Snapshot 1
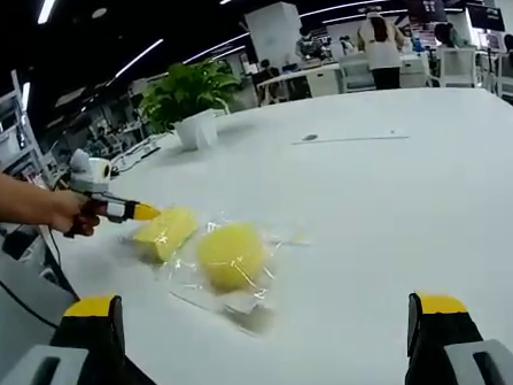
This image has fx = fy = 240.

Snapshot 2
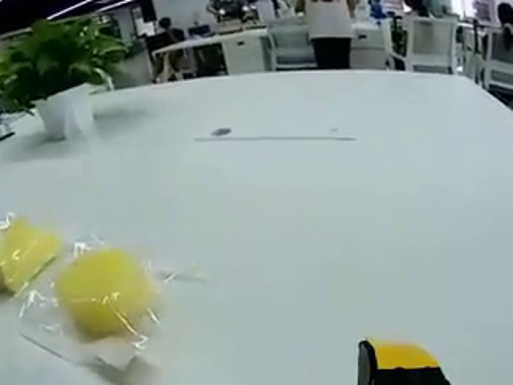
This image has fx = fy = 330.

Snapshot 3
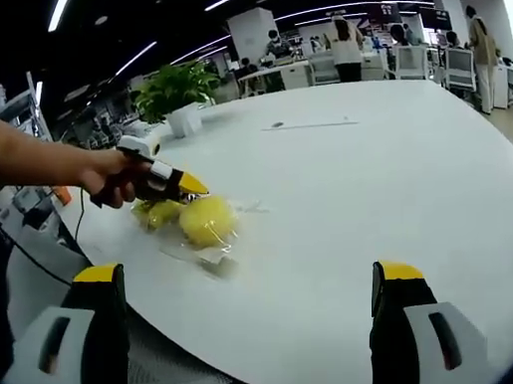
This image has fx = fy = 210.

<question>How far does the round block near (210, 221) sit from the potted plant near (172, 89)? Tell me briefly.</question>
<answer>Just about 68.3 cm.</answer>
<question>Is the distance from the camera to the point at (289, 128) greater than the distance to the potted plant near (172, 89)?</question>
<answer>Nope</answer>
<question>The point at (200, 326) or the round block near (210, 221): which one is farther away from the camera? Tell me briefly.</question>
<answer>Looks like the round block near (210, 221).</answer>
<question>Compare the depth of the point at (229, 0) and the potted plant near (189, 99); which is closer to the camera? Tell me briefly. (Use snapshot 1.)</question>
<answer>The potted plant near (189, 99), it seems.</answer>
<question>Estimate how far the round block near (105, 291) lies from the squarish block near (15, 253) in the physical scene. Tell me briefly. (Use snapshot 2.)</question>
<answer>Best guess: 15.3 cm.</answer>
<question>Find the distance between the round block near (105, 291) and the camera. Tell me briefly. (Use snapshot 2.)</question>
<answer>About 23.5 cm from the camera.</answer>
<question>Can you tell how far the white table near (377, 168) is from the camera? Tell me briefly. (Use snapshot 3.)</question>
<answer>The depth is 32.2 cm.</answer>
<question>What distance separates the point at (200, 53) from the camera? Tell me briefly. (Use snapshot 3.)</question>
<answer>It's about 494.2 cm away.</answer>
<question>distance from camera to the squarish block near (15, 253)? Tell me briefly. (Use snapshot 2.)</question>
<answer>It's about 29.0 cm away.</answer>
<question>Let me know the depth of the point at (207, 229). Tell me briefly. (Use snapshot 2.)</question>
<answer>I'd say 37.0 cm.</answer>
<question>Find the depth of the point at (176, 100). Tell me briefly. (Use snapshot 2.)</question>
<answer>It's about 90.9 cm away.</answer>
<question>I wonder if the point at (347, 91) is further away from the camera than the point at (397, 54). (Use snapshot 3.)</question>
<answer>Nope</answer>
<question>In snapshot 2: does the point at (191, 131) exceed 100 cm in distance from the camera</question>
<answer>Nope</answer>
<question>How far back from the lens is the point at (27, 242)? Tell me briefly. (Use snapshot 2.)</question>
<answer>30.8 cm from the camera.</answer>
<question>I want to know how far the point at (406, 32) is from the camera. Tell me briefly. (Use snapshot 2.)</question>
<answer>Its depth is about 218.2 cm.</answer>
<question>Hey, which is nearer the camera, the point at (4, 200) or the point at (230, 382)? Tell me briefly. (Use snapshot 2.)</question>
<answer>The point at (230, 382) is the nearer one.</answer>
